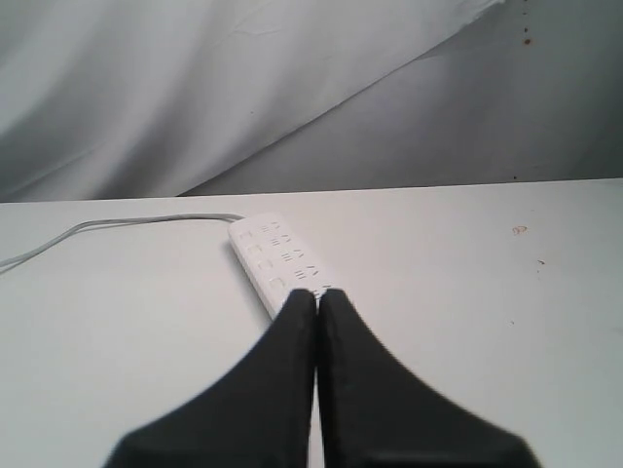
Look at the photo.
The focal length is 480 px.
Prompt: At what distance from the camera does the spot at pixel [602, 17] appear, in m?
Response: The camera is 0.800m from the spot at pixel [602, 17].

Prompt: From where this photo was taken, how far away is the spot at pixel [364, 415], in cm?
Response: Roughly 6.3cm from the viewpoint.

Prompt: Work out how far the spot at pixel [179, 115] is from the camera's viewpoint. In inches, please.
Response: That's 40.1in.

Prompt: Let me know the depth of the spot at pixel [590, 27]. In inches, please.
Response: It's about 31.9in away.

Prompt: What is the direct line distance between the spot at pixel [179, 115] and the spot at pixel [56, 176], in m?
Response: Approximately 0.375m.

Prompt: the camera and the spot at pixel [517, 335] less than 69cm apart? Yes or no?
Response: Yes.

